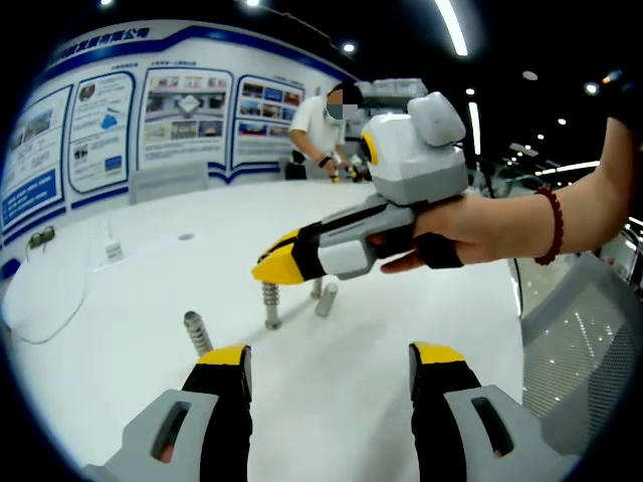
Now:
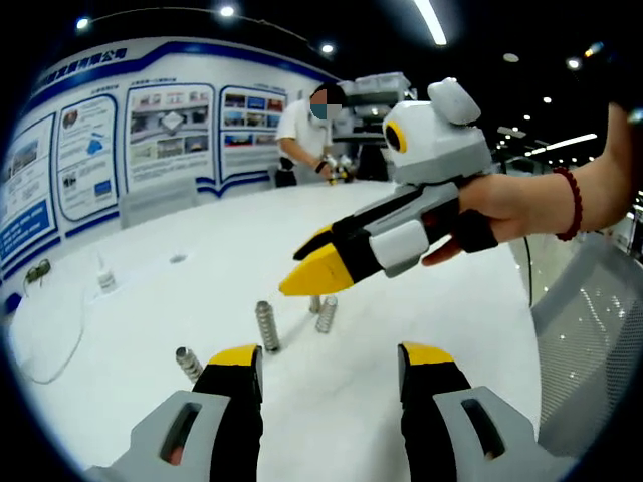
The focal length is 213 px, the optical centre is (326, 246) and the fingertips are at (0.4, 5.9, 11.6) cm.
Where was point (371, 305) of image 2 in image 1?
[370, 297]
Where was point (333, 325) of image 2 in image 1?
[332, 311]
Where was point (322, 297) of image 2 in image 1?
[323, 284]
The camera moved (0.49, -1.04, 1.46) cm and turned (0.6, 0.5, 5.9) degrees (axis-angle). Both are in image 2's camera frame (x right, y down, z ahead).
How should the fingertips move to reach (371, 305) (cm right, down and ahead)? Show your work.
In image 1: (370, 297)
Lens distortion: too large to triangulate
Estimated depth ≈ 25.4 cm
Right of the camera ≈ 5.5 cm
Down from the camera ≈ 7.4 cm
From the fingertips = (right, down, depth) - fingertips = (5.5, 7.4, 25.4) - (0.4, 5.9, 11.6) = (5.1, 1.5, 13.8) cm
Would closing now pinch that exact spot? no
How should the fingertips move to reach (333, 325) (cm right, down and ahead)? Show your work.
In image 1: (332, 311)
Lens distortion: too large to triangulate
Estimated depth ≈ 22.4 cm
Right of the camera ≈ 0.8 cm
Down from the camera ≈ 8.7 cm
From the fingertips = (right, down, depth) - fingertips = (0.8, 8.7, 22.4) - (0.4, 5.9, 11.6) = (0.4, 2.8, 10.8) cm
Would closing now pinch that exact spot? no
